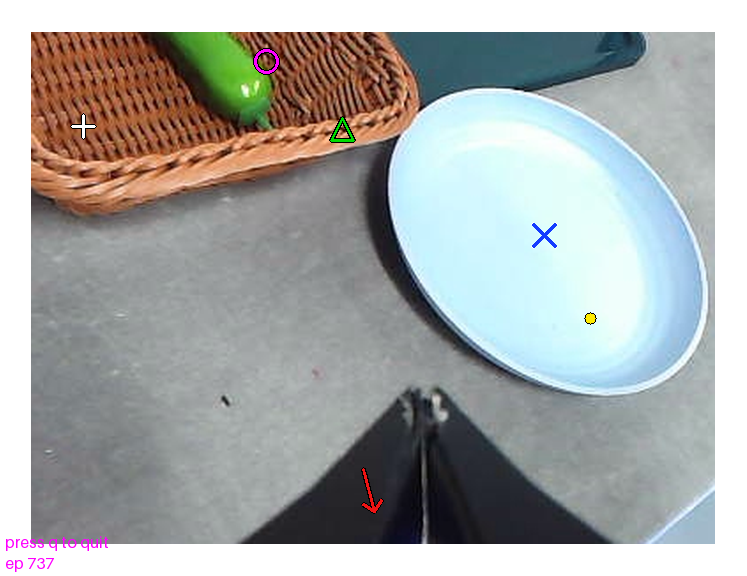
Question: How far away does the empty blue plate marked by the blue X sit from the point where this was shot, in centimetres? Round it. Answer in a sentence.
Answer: I'd say 46 centimeters.

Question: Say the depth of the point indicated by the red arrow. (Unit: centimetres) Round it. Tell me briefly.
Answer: Roughly 9 centimeters.

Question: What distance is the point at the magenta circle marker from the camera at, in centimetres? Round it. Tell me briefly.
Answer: Approximately 44 centimeters.

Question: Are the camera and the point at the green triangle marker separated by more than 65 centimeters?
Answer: No.

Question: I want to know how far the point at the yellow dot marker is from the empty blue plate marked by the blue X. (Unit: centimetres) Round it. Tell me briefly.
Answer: 6 centimeters or so.

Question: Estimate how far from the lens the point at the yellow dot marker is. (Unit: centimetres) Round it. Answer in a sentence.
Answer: It's roughly 44 centimeters from the lens.

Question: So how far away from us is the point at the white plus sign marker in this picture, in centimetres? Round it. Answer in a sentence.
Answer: I'd estimate 38 centimeters.

